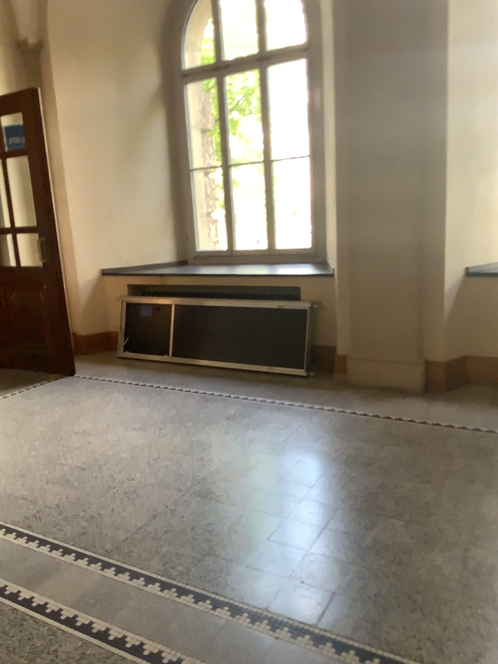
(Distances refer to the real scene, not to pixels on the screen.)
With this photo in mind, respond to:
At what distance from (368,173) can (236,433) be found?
2.20 m

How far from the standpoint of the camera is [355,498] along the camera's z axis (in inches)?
108

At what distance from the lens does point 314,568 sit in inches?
88.0

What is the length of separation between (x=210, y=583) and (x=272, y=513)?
57cm

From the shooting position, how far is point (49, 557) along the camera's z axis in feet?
7.86

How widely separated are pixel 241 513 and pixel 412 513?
2.68ft

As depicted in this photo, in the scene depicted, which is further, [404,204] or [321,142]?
[321,142]

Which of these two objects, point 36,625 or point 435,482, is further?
point 435,482

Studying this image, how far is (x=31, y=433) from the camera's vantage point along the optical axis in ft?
12.9

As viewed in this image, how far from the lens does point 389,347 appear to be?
14.4ft

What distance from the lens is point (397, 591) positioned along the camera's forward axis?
207 centimetres

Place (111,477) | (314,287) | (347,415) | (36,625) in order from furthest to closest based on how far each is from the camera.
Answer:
(314,287) → (347,415) → (111,477) → (36,625)

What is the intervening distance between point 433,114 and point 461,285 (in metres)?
1.31

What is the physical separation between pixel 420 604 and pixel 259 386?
2.75m

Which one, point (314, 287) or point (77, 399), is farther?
point (314, 287)

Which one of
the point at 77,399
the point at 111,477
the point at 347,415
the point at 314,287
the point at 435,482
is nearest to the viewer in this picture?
the point at 435,482

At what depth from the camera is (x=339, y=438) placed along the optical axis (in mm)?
3514

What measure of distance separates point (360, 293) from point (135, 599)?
2.98 m

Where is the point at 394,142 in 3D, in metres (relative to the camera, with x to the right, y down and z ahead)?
(1.09, -1.35, 4.06)

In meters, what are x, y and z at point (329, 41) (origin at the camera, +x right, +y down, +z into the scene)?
(0.62, -2.16, 4.17)

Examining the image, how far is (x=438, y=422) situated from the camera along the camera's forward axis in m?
3.67

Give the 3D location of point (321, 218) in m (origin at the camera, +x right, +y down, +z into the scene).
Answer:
(0.65, -0.94, 4.78)

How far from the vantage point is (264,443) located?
11.5ft
